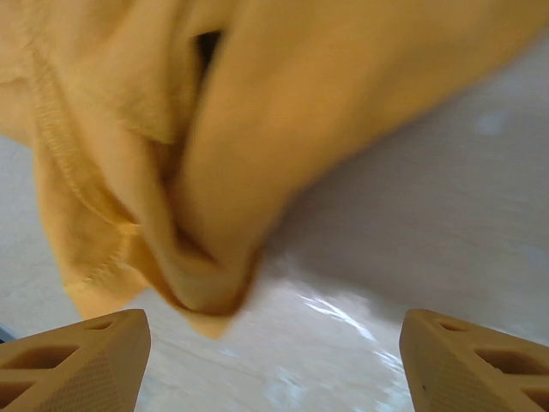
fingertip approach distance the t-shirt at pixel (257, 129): 2.0 cm
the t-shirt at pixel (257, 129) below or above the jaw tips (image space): above
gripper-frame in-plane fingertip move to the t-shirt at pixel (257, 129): left: 0.5 cm and up: 5.0 cm
